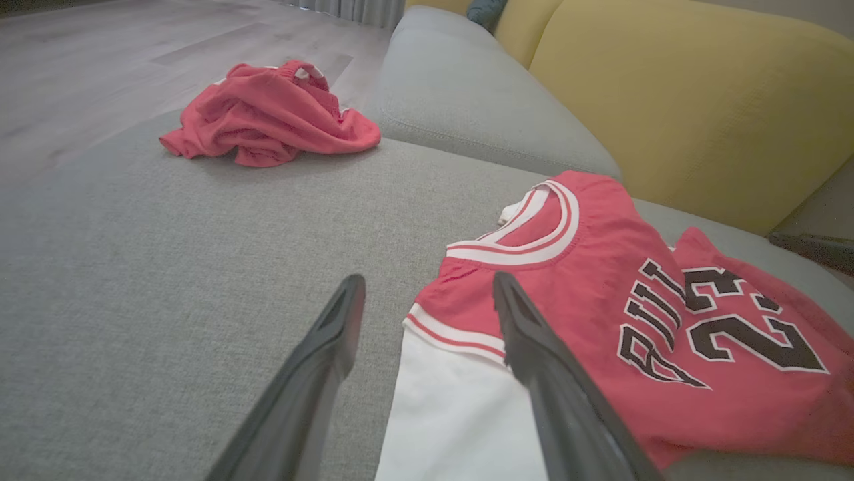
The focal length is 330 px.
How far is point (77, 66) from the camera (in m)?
1.129
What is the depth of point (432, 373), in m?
0.185
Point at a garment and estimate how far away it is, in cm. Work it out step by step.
Location: (265, 112)
Edges: (265, 68), (272, 165)
Size in pixels = sqrt((272 - 265)**2 + (165 - 68)**2) = 97 px
True size ~ 8.0 cm
Distance from the camera = focal length * true size / size in pixels = 330 * 8.0 / 97 = 27.2 cm
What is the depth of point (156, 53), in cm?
138.4
